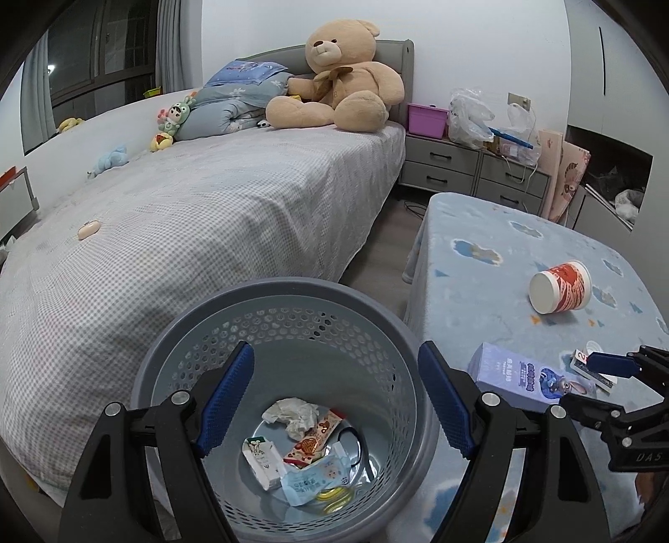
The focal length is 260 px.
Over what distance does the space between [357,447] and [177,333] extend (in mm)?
319

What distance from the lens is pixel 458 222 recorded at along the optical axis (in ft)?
1.41

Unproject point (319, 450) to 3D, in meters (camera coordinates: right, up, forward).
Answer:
(-0.026, -0.263, 0.348)

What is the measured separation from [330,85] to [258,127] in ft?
1.56

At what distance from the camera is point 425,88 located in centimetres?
130.9

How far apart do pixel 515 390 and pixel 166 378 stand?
0.32 metres

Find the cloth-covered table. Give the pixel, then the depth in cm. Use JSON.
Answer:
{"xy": [502, 259], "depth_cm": 34.5}

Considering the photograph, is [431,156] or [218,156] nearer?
[218,156]

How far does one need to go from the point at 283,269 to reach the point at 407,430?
35.8 cm

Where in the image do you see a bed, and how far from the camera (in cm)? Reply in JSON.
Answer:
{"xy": [209, 217], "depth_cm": 31.5}

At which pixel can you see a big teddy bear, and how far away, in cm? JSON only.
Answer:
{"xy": [339, 79], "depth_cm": 108.3}

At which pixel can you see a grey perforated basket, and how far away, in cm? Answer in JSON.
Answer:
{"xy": [293, 288], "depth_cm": 27.7}

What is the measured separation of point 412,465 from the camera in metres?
0.13

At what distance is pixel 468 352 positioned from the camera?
22.4cm

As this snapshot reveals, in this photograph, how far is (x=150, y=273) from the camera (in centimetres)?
23.3

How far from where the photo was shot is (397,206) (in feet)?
4.84

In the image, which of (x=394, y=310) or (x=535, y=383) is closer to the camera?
(x=535, y=383)

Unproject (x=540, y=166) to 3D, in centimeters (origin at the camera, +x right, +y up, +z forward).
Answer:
(123.3, 71.8, 106.5)

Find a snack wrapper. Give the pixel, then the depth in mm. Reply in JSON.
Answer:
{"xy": [314, 439], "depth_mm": 360}

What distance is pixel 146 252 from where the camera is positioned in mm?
244

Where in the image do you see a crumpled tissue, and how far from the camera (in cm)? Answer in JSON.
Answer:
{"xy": [293, 416], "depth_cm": 37.7}

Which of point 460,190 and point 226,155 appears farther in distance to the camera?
point 460,190

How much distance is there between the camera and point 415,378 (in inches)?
7.60
